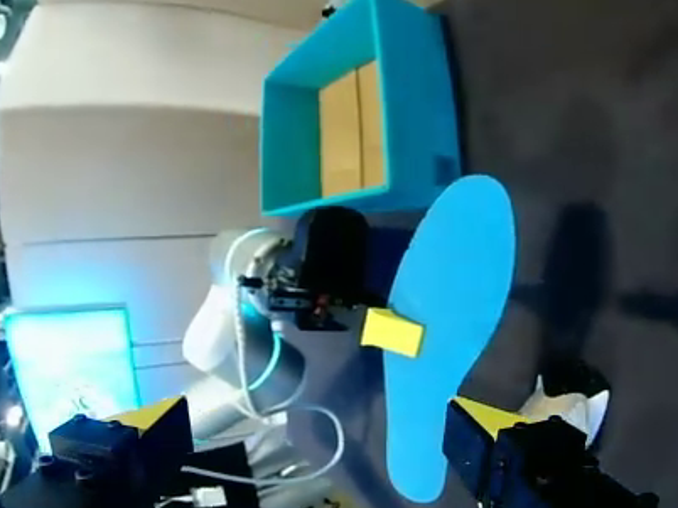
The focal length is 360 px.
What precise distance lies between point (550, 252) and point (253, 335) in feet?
1.221

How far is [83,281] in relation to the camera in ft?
4.893

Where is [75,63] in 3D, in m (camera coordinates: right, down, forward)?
(-1.174, -0.897, 1.107)

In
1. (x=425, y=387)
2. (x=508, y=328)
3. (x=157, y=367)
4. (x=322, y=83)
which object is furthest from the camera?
(x=157, y=367)

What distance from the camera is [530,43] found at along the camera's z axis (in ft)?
1.129

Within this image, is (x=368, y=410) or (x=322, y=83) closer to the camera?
(x=368, y=410)

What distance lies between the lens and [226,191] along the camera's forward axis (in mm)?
1768

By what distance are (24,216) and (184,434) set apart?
185.0 cm

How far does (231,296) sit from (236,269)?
4.5 cm

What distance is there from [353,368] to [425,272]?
1.648 ft

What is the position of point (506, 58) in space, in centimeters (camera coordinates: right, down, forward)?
(22.2, -25.8, 37.8)

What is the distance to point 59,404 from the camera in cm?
120.1

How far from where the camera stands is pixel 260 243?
1.271 ft

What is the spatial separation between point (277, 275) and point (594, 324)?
34.5cm

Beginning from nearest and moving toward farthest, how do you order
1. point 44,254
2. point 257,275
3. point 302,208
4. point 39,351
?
1. point 257,275
2. point 302,208
3. point 39,351
4. point 44,254

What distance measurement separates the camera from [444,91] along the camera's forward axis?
1.461 ft

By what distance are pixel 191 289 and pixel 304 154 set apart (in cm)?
135.8

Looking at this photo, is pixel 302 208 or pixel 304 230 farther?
pixel 302 208

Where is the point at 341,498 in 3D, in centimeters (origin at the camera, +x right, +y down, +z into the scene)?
(4.2, 174.5, 210.9)

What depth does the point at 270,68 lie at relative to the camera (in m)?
1.689

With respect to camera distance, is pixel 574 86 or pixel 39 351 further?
pixel 39 351

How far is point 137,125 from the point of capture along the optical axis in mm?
1321

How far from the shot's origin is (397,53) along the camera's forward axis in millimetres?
395
